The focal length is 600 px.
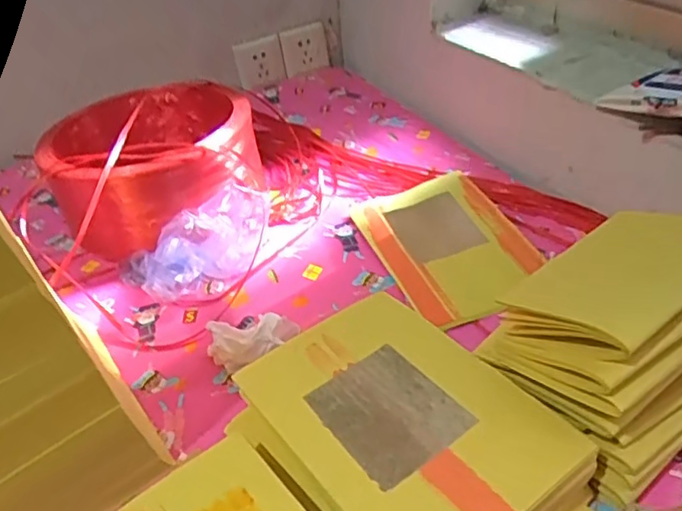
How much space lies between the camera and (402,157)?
886 millimetres

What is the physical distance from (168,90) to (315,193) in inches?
10.34

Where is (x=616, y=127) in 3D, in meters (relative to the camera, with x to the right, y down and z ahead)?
(0.290, -0.134, 0.630)

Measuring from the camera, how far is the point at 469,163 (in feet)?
2.642

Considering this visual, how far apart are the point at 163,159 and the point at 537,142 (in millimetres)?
465

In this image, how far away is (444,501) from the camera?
1.282 feet

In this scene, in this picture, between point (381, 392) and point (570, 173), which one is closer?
point (381, 392)

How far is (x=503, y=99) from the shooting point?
0.846 meters

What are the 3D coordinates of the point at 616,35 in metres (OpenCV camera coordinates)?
(0.316, -0.252, 0.688)

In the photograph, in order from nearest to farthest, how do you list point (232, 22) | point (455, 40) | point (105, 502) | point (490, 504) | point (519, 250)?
point (490, 504), point (105, 502), point (519, 250), point (455, 40), point (232, 22)

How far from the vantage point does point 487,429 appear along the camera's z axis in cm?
42.4

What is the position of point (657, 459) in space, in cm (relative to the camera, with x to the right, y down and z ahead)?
(22.2, 14.3, 42.0)

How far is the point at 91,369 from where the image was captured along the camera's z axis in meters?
0.424

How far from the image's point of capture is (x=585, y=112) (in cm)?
64.9

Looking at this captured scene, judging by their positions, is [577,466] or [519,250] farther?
[519,250]

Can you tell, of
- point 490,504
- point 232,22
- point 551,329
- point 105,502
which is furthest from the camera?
point 232,22

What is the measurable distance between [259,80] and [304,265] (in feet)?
1.917

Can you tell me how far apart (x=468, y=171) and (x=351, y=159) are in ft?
0.565

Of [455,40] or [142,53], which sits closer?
[455,40]

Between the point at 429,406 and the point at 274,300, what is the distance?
261 mm

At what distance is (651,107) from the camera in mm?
539

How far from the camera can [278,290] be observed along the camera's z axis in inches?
26.49

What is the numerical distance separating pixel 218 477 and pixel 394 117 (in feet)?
2.247
